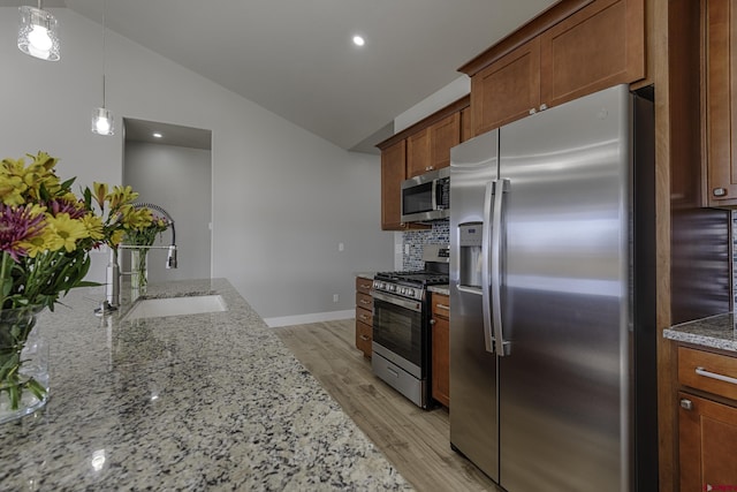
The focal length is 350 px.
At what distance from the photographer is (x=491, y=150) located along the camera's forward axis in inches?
70.4

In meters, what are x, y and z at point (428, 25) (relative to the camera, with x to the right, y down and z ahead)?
(0.46, -1.66, 2.61)

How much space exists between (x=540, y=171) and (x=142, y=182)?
17.3 feet

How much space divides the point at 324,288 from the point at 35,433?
4829mm

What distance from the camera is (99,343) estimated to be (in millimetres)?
1058

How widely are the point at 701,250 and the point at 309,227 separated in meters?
4.48

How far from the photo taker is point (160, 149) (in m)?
5.04

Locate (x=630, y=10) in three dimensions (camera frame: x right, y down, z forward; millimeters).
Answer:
(1076, -965, 1424)

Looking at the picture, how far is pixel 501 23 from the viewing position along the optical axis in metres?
2.40

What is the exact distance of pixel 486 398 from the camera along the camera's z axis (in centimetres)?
180

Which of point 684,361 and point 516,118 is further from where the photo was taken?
point 516,118

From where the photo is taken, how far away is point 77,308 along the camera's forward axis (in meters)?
1.61

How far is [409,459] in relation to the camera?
6.62 ft

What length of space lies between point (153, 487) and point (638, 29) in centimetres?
203

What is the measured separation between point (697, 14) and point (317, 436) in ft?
6.94

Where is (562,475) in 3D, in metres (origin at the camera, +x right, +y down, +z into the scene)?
(0.80, 0.95, 1.43)

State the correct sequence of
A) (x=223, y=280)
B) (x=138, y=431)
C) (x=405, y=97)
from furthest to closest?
(x=405, y=97) → (x=223, y=280) → (x=138, y=431)

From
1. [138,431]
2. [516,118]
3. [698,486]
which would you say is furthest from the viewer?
[516,118]

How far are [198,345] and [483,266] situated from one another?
128 centimetres

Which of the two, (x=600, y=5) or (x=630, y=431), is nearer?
(x=630, y=431)

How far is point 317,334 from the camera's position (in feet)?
15.3

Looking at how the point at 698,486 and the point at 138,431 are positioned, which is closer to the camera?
the point at 138,431

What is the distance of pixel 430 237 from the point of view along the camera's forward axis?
141 inches
